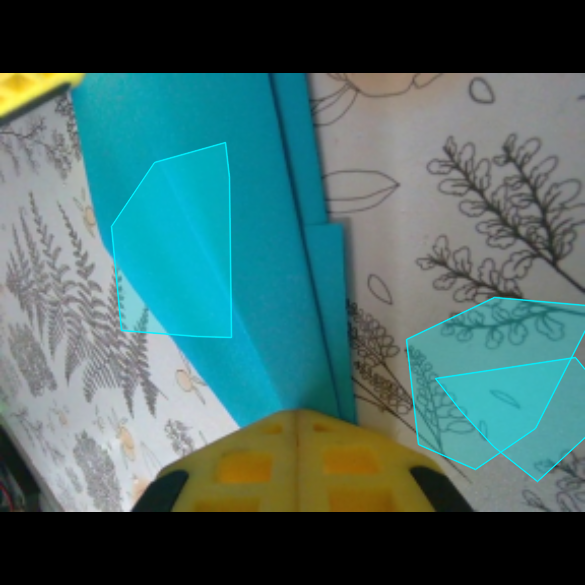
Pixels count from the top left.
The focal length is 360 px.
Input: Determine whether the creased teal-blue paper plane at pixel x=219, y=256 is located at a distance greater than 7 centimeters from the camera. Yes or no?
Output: Yes
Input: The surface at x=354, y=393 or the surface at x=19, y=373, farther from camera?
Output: surface at x=19, y=373
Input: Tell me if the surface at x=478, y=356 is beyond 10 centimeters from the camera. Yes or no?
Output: No
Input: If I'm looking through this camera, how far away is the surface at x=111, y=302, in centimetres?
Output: 14.2
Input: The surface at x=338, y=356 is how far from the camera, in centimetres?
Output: 8.0
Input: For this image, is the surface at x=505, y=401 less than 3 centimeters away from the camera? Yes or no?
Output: No
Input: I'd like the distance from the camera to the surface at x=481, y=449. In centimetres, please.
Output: 6.7
